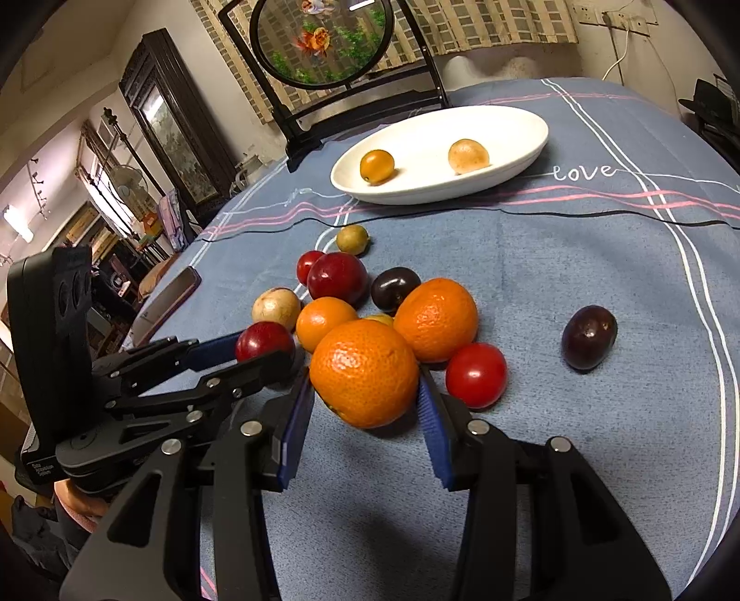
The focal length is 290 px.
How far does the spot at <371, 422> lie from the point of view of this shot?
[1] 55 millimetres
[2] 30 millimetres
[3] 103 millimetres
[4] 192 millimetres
[3]
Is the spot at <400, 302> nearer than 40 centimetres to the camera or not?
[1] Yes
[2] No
[1]
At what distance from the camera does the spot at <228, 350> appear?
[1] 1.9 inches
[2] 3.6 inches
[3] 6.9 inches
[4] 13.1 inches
[3]
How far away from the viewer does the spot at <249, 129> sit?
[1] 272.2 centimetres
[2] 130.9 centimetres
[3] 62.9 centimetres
[2]
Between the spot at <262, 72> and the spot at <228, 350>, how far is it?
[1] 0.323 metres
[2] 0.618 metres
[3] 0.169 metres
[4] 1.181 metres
[2]
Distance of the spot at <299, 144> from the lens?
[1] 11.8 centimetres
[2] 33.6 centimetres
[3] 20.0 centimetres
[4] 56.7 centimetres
[4]
